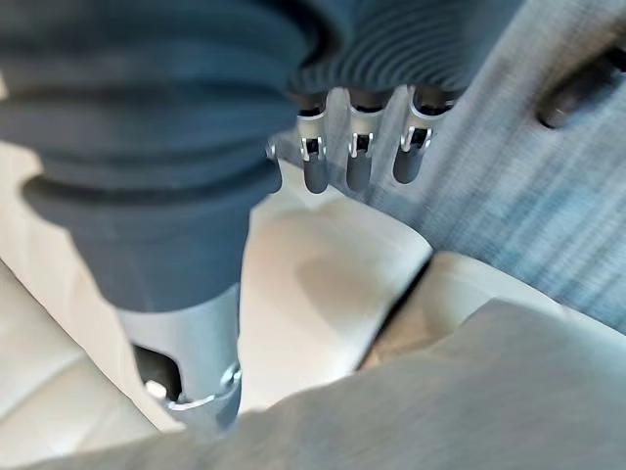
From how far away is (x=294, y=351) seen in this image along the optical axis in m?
0.412

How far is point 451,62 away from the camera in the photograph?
6.7 centimetres

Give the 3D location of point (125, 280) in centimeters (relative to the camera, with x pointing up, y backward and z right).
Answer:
(-0.5, -4.7, -2.6)

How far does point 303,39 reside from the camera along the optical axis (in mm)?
51

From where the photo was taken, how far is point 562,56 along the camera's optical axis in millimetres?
461

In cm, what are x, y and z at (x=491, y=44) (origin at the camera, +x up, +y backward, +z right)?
(4.6, -6.9, 4.3)

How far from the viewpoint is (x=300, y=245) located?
40.0 cm

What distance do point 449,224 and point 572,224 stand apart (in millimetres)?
190

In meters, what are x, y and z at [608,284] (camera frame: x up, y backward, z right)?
(-0.059, -0.533, 0.534)

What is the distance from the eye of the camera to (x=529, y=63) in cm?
48.7

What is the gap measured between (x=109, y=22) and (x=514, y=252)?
69.7cm

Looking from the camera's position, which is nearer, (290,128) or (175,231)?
(175,231)

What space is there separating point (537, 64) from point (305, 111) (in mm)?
568

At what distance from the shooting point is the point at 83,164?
0.039m

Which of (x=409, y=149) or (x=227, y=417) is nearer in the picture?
(x=227, y=417)

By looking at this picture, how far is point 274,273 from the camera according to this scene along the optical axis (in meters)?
0.399

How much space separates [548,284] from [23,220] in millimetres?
1081

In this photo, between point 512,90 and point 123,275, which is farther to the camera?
point 512,90

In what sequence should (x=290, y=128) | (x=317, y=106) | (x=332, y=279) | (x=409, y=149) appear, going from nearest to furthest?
(x=290, y=128) < (x=317, y=106) < (x=409, y=149) < (x=332, y=279)

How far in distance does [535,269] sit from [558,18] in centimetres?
40.4

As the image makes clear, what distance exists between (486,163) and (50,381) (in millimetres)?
1032

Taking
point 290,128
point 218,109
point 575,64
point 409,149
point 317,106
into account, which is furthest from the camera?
point 575,64

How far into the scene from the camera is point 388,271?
1.270 feet
